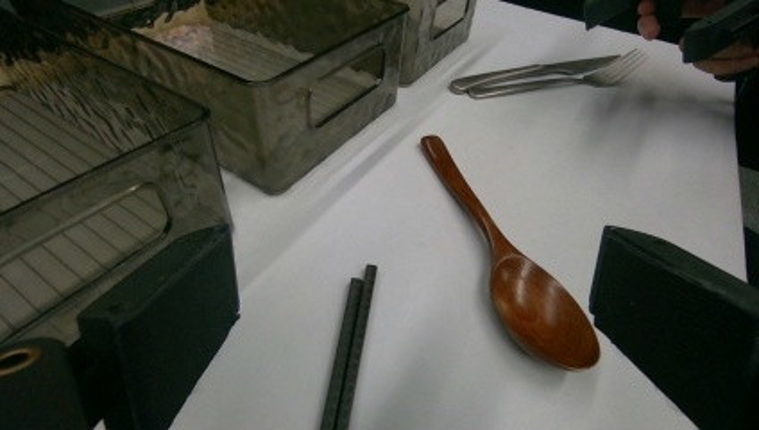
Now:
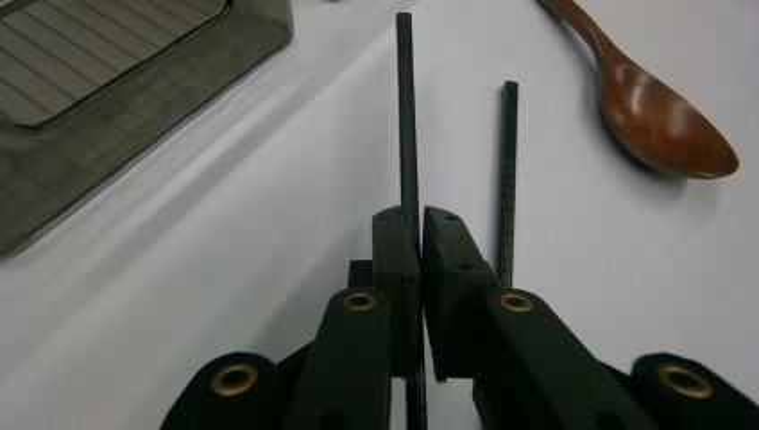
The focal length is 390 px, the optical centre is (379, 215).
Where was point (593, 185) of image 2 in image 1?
[483, 372]
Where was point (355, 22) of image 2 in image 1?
[288, 214]
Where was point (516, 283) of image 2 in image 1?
out of view
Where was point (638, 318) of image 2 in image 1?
out of view
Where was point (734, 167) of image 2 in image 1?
[597, 355]
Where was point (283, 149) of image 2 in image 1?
hidden
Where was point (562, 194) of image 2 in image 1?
[454, 383]
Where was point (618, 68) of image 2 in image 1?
[505, 258]
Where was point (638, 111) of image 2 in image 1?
[520, 301]
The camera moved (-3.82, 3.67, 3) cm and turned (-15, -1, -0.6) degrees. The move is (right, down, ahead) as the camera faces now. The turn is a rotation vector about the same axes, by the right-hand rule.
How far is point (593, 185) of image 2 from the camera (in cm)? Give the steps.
Match in image 1: (483, 372)
Lens distortion: small
With the camera's turn undone = (483, 372) rotated by (15, 1, 0.6) degrees = (482, 264)
Parallax in x = 482 - 593 = -111 px
Pixels from centre = 482 - 379 = 103 px
Depth = (focal length × move right - pixels from centre × move ahead) / parallax = (390 × (-3.82) - 103 × 3) / (-111) = (-1489.8 - 309) / (-111) = -1798.8 / (-111) = 16.2 cm
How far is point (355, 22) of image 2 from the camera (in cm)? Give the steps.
Match in image 1: (288, 214)
Lens distortion: small
With the camera's turn undone = (288, 214) rotated by (15, 1, 0.6) degrees = (293, 109)
Parallax in y = 109 - 22 = 87 px
Pixels from centre = 109 - 215 = -106 px
Depth = (focal length × move down - pixels from centre × move ahead) / parallax = (390 × 3.67 - (-106) × 3) / 87 = (1431.3 - (-318)) / 87 = 1749.3 / 87 = 20.1 cm
